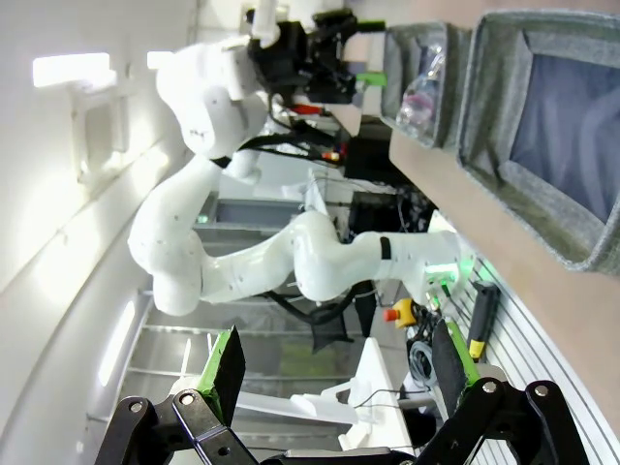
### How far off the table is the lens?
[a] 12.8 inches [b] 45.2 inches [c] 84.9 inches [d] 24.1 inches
[a]

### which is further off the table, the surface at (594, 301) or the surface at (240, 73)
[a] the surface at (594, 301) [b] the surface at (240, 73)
[b]

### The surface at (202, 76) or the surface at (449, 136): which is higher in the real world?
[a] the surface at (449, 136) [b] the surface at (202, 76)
[b]

